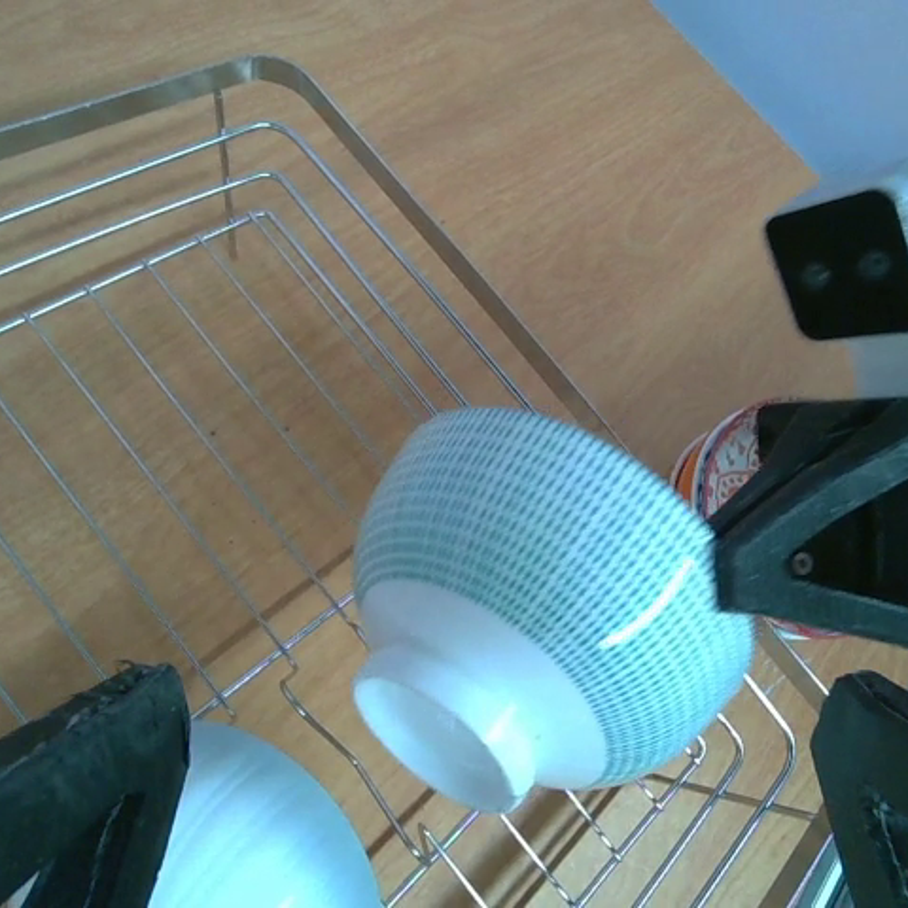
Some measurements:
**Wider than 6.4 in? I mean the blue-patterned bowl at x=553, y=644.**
No.

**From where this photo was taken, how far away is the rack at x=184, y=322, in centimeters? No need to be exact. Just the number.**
39

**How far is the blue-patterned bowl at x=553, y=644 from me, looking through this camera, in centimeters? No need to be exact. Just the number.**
16

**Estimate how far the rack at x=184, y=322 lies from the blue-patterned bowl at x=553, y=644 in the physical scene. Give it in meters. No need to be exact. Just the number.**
0.31

